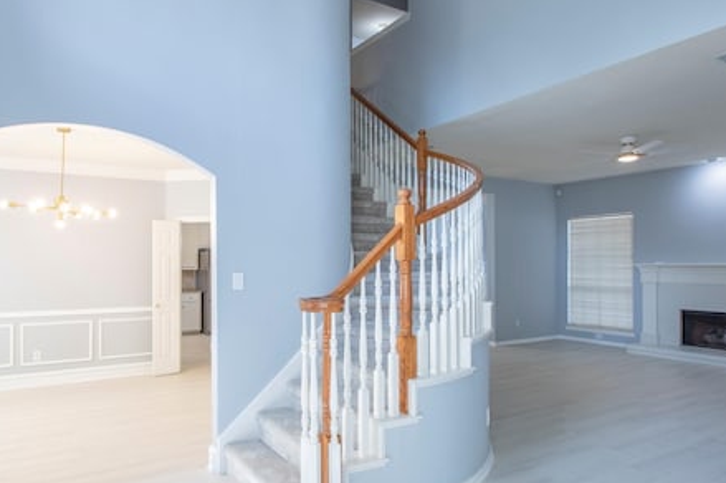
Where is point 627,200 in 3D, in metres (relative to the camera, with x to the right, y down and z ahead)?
(4.12, -0.61, 8.66)

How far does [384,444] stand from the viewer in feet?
8.65

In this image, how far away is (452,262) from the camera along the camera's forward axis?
3192mm

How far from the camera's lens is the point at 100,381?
5.76 metres

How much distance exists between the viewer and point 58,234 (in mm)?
5727

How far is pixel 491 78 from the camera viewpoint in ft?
16.1

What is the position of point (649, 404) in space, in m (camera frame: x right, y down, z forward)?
(2.74, 1.60, 5.25)

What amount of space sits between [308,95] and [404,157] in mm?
1527

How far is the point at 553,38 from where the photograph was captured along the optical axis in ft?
14.5

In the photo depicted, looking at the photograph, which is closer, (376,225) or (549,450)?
(549,450)

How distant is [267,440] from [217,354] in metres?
0.68

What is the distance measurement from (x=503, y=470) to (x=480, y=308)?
1.10m

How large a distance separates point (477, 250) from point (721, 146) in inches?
191

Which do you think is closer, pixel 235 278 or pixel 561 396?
pixel 235 278

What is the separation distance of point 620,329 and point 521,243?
203 cm

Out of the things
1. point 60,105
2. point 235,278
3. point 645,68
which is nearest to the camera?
point 60,105

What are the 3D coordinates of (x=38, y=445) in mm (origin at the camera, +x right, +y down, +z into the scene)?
(-2532, 1596, 3610)

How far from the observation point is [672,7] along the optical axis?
12.2ft

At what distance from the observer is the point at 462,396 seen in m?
3.04

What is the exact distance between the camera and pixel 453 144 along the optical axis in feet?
20.6

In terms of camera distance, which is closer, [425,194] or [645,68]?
[645,68]

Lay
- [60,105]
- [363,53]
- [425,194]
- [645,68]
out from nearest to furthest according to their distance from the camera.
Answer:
[60,105]
[645,68]
[425,194]
[363,53]

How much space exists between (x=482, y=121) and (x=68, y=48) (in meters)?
3.79
